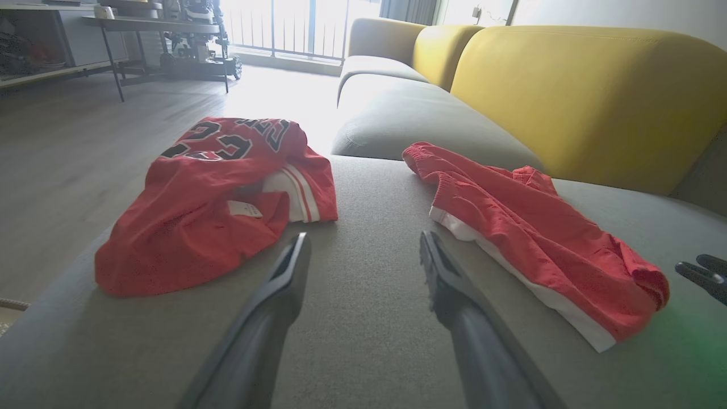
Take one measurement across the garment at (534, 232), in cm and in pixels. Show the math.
Physical span ≈ 31.3 cm
Edges: (421, 142), (647, 323)
Span in the image = √((647 − 421)² + (323 − 142)²) = 290 px
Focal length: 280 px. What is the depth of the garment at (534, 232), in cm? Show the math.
Distance from the camera = focal length × physical span / span in the image = 280 × 31.3 / 290 = 30.2 cm
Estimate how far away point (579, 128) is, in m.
0.657
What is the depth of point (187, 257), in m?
0.220
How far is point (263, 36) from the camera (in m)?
3.183
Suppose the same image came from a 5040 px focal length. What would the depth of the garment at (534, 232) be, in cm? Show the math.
Distance from the camera = focal length × physical span / span in the image = 5040 × 31.3 / 290 = 544.0 cm
